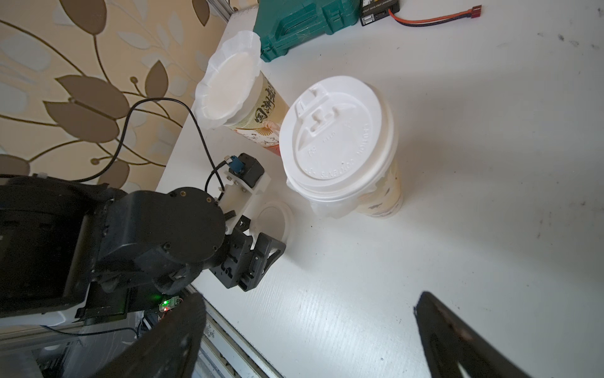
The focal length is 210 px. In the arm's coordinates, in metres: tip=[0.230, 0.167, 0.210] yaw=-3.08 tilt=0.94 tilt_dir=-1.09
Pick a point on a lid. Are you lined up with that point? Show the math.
Lid: pixel (332, 122)
Where the gripper would land if lowered vertically: (388, 285)
Gap right in the picture ~ 0.004 m
Gap up in the picture ~ 0.108 m
Picture right, in the arm's axes = (cos(yaw), sin(yaw)) = (cos(-3.08), sin(-3.08)) = (-0.998, -0.062)
Picture up, in the arm's axes = (-sin(yaw), cos(yaw)) = (0.062, -0.998)
Move = gap right * picture right + gap up * picture up = 0.004 * (-0.998, -0.062) + 0.108 * (0.062, -0.998) = (0.003, -0.108) m
Goal = tip + move = (0.230, 0.167) + (0.003, -0.108) = (0.233, 0.059) m
Distance to move = sqrt(0.003**2 + (-0.108)**2) = 0.108 m
Lined up (within 0.02 m)? 0.108 >= 0.02, so no
